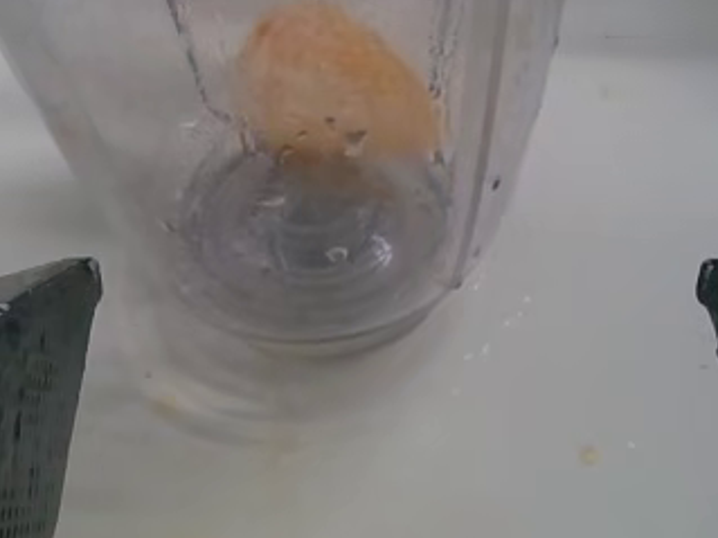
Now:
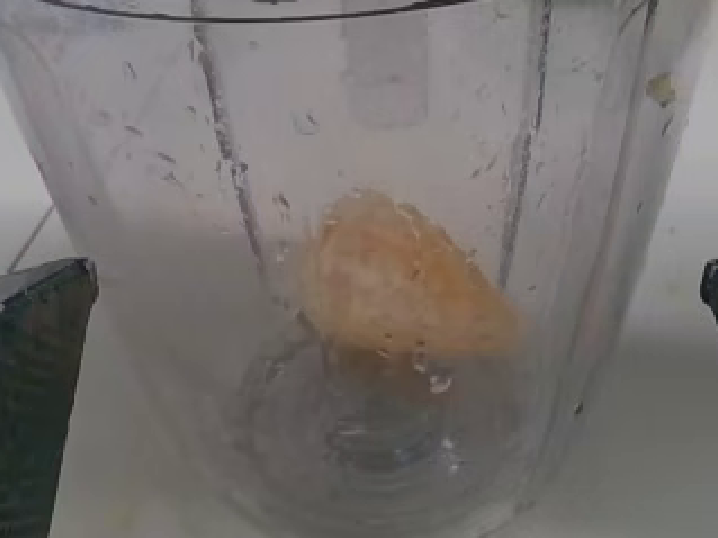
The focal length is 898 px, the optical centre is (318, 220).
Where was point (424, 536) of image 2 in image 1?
[365, 324]
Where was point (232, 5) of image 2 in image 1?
out of view
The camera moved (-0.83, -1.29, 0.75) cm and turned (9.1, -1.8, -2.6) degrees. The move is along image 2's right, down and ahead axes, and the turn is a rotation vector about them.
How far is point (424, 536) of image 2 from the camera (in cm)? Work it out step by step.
Same point in image 1: (365, 324)
Lens distortion: small
With the camera's turn undone = (365, 324) rotated by (-9.1, 1.8, 2.6) degrees = (387, 476)
Shift in y = 476 − 536 = -60 px
Pixels from centre = 476 − 220 = 256 px
Depth = (focal length × move down − pixels from centre × move ahead) / shift = (898 × (-1.29) − 256 × 0.75) / (-60) = (-1158.42 − 192) / (-60) = -1350.42 / (-60) = 22.5 cm
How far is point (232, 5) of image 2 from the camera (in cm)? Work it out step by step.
Same point in image 1: out of view, so can't triangulate
Depth ≈ 9.2 cm
